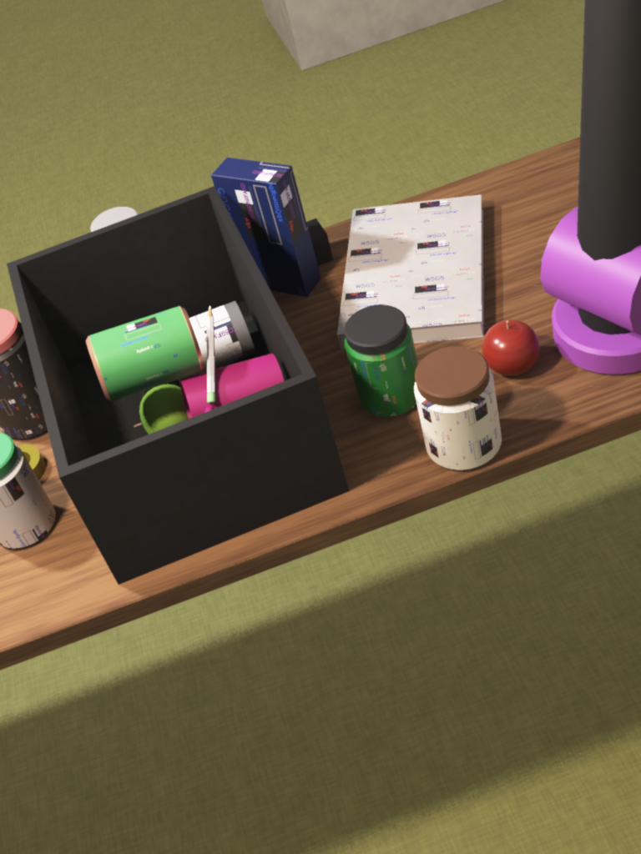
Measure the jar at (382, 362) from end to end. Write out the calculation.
Actual span ≈ 12.5 cm
Opposite edges: (371, 305), (393, 415)
Apparent span = √((393 - 371)² + (415 - 305)²) = 112 px
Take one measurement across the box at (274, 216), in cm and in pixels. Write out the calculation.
Actual span ≈ 18.6 cm
Opposite edges: (244, 159), (313, 289)
Apparent span = √((313 - 244)² + (289 - 159)²) = 147 px
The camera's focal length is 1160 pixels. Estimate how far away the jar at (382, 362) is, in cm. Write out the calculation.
Depth = focal length · actual span / apparent span = 1160 · 12.5 / 112 = 129.5 cm
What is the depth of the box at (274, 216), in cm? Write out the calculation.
Depth = focal length · actual span / apparent span = 1160 · 18.6 / 147 = 146.8 cm
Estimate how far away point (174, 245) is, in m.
1.398
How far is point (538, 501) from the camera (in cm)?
208.4
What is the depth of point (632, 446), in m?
2.129
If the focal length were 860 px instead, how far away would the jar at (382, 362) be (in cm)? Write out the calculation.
Depth = focal length · actual span / apparent span = 860 · 12.5 / 112 = 96.0 cm
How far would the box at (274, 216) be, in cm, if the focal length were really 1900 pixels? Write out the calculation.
Depth = focal length · actual span / apparent span = 1900 · 18.6 / 147 = 240.4 cm
